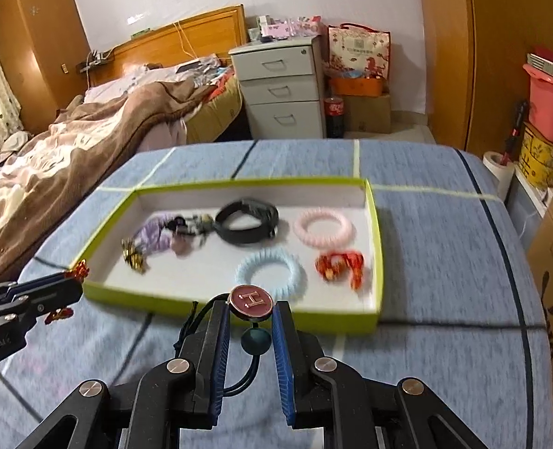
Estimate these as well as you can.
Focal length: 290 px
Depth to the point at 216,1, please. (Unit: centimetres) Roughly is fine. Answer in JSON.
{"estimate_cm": 139}
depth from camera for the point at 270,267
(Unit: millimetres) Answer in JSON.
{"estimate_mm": 242}
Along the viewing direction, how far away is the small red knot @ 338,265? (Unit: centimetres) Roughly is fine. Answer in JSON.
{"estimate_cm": 23}
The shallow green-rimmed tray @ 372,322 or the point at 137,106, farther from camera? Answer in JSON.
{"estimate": "point at 137,106"}
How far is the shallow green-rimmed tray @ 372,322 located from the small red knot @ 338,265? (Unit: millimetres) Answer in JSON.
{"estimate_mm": 64}
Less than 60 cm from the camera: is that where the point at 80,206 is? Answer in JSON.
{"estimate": true}
